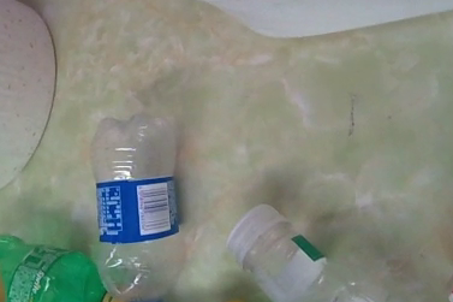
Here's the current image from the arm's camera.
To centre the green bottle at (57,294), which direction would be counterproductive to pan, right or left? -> right
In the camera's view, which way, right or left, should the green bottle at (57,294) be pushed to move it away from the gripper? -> left
